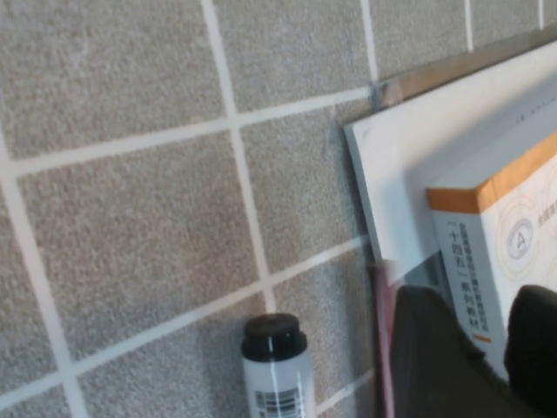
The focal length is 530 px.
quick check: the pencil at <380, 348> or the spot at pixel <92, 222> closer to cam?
The spot at pixel <92, 222>.
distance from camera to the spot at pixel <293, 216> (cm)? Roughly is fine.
~13 cm.
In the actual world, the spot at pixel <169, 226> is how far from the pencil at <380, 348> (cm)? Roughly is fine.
~8 cm.
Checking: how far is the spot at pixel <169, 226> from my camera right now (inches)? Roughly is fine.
~4 in.
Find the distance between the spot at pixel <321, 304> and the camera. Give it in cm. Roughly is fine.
~14 cm.
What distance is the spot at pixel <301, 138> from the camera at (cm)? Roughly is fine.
~13 cm.
